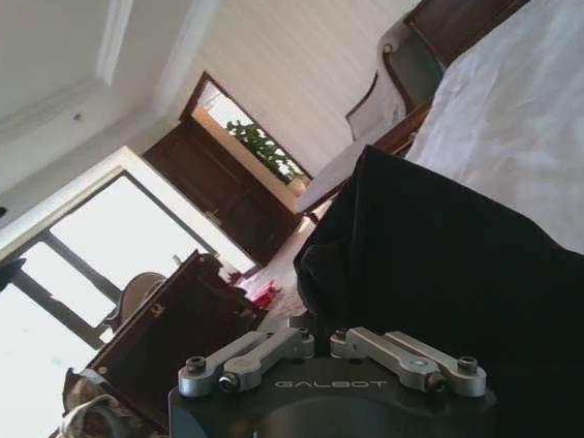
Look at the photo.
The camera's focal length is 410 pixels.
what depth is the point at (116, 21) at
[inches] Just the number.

130.7

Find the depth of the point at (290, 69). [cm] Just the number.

404.6

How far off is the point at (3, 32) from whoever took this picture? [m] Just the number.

2.566

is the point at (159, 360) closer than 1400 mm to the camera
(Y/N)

N

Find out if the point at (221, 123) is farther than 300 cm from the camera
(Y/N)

Y

